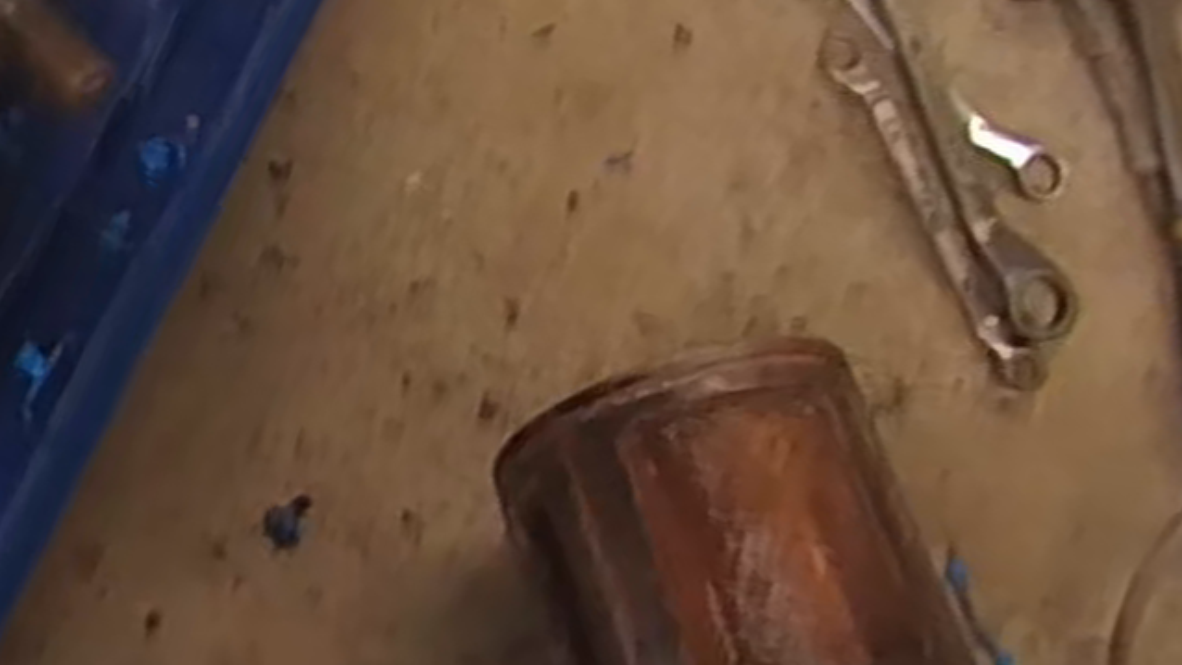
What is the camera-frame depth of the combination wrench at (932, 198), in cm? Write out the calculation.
Opposite edges: (828, 32), (1039, 385)
Physical size parallel to the image plane ≈ 20.0 cm
Size in pixels = √((1039 − 828)² + (385 − 32)²) = 411 px
Focal length ≈ 1450 px
Distance from the camera = focal length × physical size / size in pixels = 1450 × 20.0 / 411 = 70.6 cm
